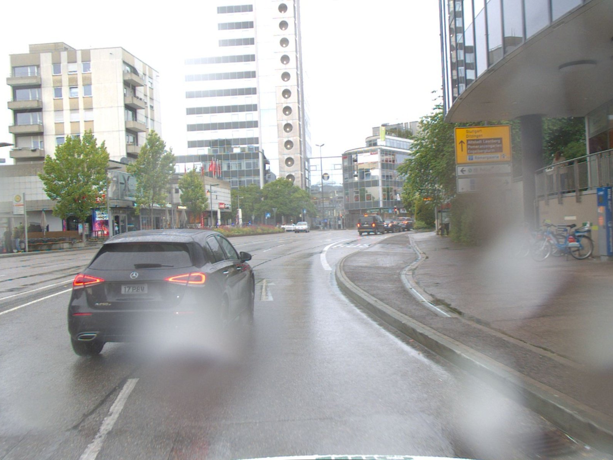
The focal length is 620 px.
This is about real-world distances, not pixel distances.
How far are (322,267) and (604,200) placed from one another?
8.95 meters

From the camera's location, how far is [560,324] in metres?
7.68

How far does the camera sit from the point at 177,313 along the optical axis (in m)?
6.42

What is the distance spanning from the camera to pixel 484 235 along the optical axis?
30.9 metres

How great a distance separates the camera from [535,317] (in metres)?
8.41

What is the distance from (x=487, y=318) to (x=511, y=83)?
11085mm

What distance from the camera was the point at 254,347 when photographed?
25.3 feet

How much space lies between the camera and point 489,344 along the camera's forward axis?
6.86m

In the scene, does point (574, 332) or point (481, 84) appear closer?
point (574, 332)

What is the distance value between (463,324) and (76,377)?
15.7ft

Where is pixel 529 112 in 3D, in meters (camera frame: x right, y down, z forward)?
(8.44, -4.25, 23.09)

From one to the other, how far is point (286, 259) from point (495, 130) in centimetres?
1090

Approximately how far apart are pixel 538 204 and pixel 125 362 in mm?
20340

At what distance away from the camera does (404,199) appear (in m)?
28.2

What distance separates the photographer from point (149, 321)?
21.2 feet

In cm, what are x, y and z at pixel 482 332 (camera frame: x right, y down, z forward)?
(219, 121, 761)

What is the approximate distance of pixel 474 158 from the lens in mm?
27481

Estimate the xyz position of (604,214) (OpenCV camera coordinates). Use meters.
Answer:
(7.91, -0.39, 16.11)

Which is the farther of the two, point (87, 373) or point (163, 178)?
point (163, 178)

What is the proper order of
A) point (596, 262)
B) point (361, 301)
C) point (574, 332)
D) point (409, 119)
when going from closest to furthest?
point (574, 332) → point (361, 301) → point (596, 262) → point (409, 119)

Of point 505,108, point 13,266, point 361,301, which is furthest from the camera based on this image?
point 505,108

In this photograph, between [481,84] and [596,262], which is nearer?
[596,262]

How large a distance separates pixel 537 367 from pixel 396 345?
219 cm
